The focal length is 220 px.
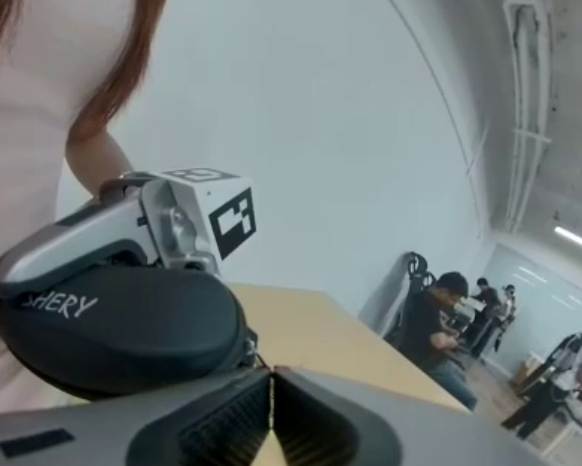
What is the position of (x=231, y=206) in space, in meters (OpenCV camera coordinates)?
(-0.050, -0.023, 0.187)

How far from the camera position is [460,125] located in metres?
1.488

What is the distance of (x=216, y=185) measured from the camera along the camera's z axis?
0.165 meters

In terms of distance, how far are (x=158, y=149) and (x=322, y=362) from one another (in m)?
0.721

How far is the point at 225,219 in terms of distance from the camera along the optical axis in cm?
18.4

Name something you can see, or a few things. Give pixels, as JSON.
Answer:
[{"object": "case", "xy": [116, 323]}]

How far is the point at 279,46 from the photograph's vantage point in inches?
23.60

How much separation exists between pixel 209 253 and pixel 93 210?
9.3 centimetres

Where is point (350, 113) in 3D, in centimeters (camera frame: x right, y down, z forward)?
(24.2, -48.0, 85.3)

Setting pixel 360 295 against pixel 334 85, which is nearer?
pixel 334 85

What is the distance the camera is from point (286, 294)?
918 millimetres

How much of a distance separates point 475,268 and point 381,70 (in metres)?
4.760

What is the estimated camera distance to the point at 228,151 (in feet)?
2.102

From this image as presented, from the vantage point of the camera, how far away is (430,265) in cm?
215.5

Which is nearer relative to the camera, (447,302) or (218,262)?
(218,262)

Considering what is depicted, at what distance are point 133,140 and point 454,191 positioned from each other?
2322 millimetres

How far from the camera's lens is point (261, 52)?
0.578 meters

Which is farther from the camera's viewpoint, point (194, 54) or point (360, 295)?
point (360, 295)
